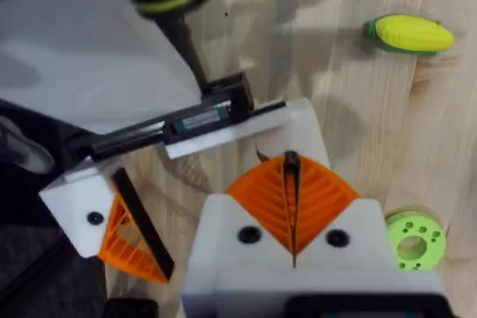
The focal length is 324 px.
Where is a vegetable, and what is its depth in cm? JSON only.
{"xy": [410, 34], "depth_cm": 31.3}
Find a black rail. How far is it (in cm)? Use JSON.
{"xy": [202, 115], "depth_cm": 17.0}
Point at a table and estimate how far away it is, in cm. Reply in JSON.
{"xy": [458, 106], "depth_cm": 37.0}
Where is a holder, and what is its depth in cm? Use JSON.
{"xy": [298, 128], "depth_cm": 18.9}
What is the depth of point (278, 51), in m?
0.347
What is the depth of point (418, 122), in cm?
37.5
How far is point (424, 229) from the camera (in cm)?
40.4
